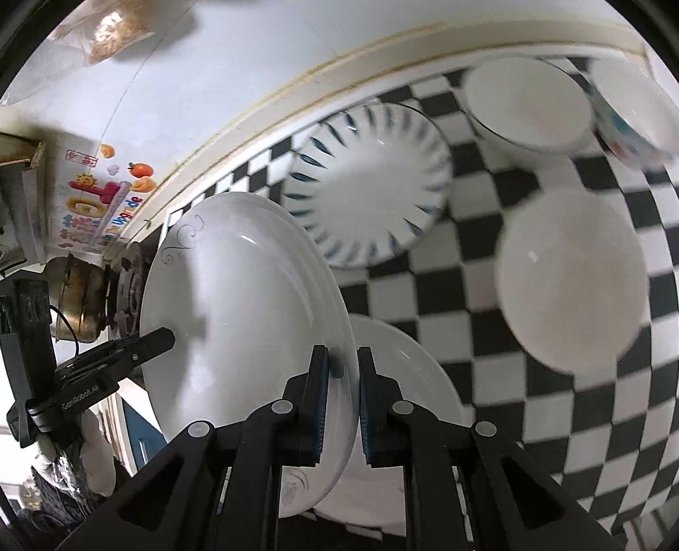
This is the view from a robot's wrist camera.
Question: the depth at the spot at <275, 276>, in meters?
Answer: 0.141 meters

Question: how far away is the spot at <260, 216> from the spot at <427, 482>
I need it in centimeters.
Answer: 13.0 centimeters

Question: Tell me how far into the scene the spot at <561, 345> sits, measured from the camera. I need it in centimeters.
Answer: 12.1 centimeters

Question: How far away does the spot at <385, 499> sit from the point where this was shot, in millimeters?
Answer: 199 millimeters

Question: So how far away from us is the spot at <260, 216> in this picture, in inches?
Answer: 5.2 inches

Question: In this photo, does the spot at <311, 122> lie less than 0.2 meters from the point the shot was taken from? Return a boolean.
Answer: false

